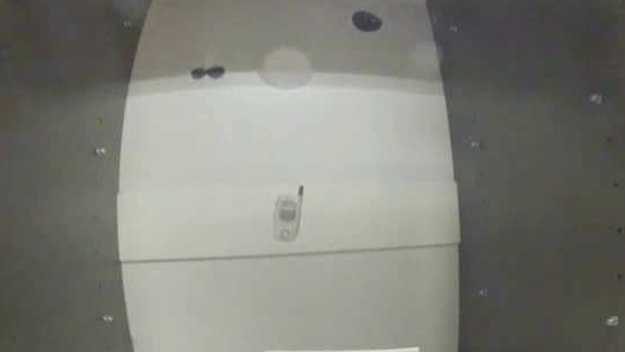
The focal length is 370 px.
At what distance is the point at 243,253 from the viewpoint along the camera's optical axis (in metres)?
0.368

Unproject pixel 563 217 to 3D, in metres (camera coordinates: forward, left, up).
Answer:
(0.251, -0.207, -0.030)

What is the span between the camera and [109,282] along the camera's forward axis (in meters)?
0.298

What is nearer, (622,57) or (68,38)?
(622,57)

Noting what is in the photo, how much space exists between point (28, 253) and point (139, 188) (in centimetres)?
19.0

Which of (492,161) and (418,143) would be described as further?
(418,143)

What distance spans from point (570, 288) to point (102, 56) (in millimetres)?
481

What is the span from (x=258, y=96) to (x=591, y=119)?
33.3cm

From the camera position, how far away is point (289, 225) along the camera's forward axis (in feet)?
1.253

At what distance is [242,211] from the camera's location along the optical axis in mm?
378

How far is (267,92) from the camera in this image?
1.348 feet

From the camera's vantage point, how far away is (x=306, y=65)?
1.397 ft

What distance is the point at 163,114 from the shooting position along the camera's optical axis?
15.29 inches

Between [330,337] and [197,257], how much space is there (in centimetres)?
17.5

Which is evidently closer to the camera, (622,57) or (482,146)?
(622,57)

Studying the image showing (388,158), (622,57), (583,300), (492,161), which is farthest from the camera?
(388,158)

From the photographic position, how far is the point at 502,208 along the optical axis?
330 millimetres

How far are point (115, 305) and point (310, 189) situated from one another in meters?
0.244

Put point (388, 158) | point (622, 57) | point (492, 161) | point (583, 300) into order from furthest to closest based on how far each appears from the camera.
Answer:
point (388, 158) > point (492, 161) > point (583, 300) > point (622, 57)

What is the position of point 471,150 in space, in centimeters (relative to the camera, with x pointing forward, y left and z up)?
(38.2, -17.6, 3.7)

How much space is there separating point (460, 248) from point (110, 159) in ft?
1.325

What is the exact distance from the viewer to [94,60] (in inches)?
11.04

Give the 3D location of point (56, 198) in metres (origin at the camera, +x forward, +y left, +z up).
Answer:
(0.223, 0.189, -0.009)
